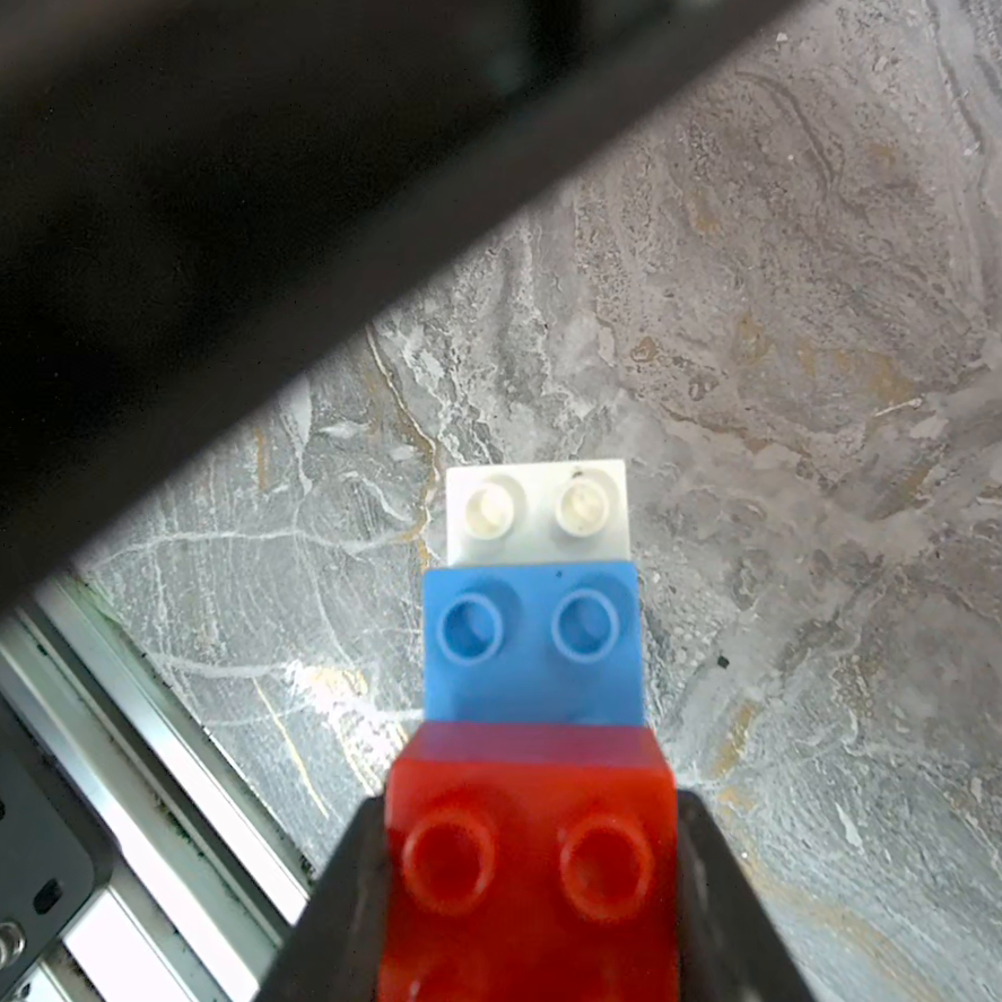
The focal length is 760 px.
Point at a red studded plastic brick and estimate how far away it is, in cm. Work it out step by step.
Pixel: (529, 947)
Edges: (389, 908), (674, 908)
Size in the image = 674 - 389 = 285 px
Real size ≈ 3.0 cm
Distance = focal length · real size / size in the image = 760 · 3.0 / 285 = 8.0 cm
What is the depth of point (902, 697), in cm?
22.8
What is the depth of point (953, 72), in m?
0.259
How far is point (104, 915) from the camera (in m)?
0.241
